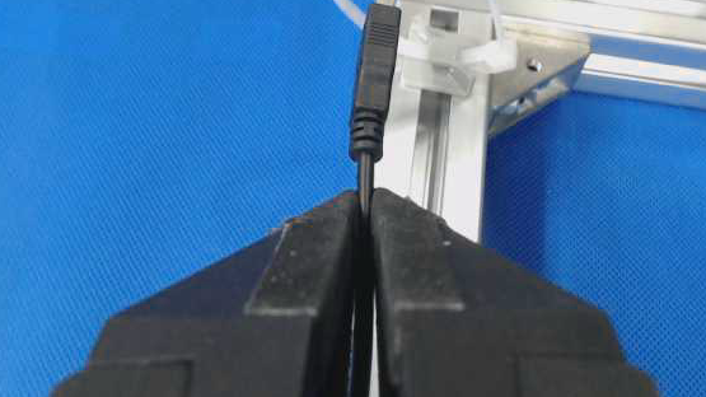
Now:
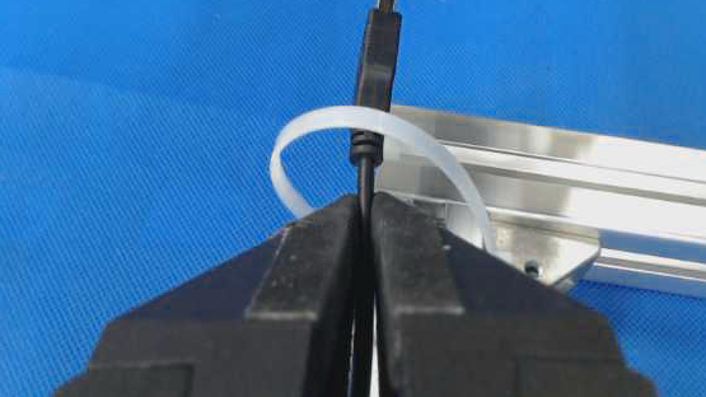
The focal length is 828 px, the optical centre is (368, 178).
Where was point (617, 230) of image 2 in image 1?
[607, 35]
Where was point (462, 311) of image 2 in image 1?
on the gripper
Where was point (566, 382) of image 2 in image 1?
on the gripper
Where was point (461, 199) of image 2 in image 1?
[474, 8]
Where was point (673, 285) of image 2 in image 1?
[655, 93]
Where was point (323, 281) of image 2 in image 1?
on the gripper
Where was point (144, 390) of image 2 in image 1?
on the gripper
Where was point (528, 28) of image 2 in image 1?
out of view
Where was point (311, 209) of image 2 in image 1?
[343, 0]
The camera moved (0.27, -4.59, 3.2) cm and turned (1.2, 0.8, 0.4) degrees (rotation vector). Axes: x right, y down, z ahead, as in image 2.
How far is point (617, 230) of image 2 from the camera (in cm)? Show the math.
Same point in image 1: (607, 35)
Lens distortion: small
With the camera's turn undone = (607, 35) rotated by (-1.2, -0.8, -0.4) degrees = (593, 52)
Shift in y = 52 - 230 = -178 px
Pixels from centre = 52 - 178 = -126 px
Depth = (focal length * move down - pixels from centre * move ahead) / shift = (828 * (-4.59) - (-126) * 3.2) / (-178) = (-3800.52 - (-403.2)) / (-178) = -3397.32 / (-178) = 19.1 cm
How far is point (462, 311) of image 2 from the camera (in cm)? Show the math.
Same point in image 1: it moves with the camera, so can't triangulate
Estimated depth: about 9.5 cm
